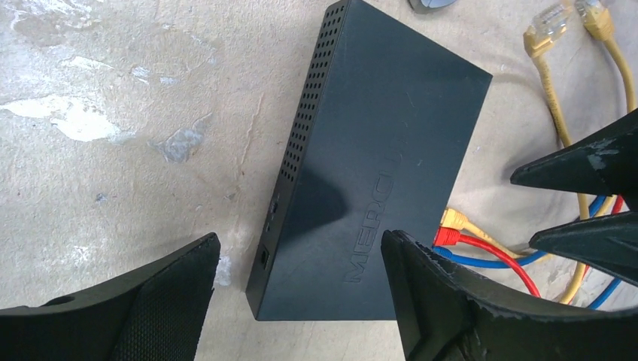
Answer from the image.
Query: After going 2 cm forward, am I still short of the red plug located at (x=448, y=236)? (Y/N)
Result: Y
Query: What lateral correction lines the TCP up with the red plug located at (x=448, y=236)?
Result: right by 92 mm
